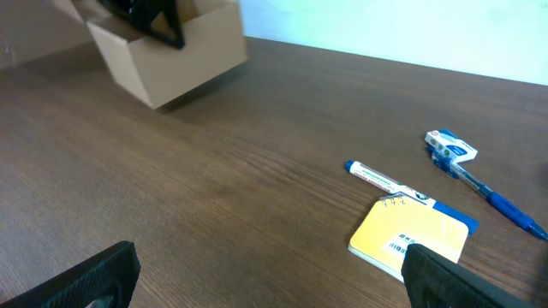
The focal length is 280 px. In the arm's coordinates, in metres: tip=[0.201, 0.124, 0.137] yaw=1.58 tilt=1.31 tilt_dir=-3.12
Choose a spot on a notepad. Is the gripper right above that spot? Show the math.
Notepad: at (402, 222)
Going straight down, the gripper lands: below the picture
Error right in the picture ≈ 0.113 m
Error up in the picture ≈ 0.107 m
Picture right, in the arm's axes = (cos(yaw), sin(yaw)) = (cos(1.58), sin(1.58)) = (-0.009, 1.000)
Picture up, in the arm's axes = (-sin(yaw), cos(yaw)) = (-1.000, -0.009)
Move = error right × picture right + error up × picture up = 0.113 × (-0.009, 1.000) + 0.107 × (-1.000, -0.009) = (-0.108, 0.112) m
Target = tip + move = (0.201, 0.124) + (-0.108, 0.112) = (0.093, 0.236) m
Distance to move = √((-0.108)² + 0.112²) = 0.156 m
Lined up (within 0.02 m)? 0.156 ≥ 0.02, so no
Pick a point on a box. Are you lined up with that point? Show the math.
Box: at (442, 139)
Going straight down, the gripper lands: below the picture
Error right in the picture ≈ 0.204 m
Error up in the picture ≈ 0.227 m
Picture right, in the arm's axes = (cos(yaw), sin(yaw)) = (cos(1.58), sin(1.58)) = (-0.009, 1.000)
Picture up, in the arm's axes = (-sin(yaw), cos(yaw)) = (-1.000, -0.009)
Move = error right × picture right + error up × picture up = 0.204 × (-0.009, 1.000) + 0.227 × (-1.000, -0.009) = (-0.229, 0.202) m
Target = tip + move = (0.201, 0.124) + (-0.229, 0.202) = (-0.028, 0.326) m
Distance to move = √((-0.229)² + 0.202²) = 0.305 m
Lined up (within 0.02 m)? 0.305 ≥ 0.02, so no
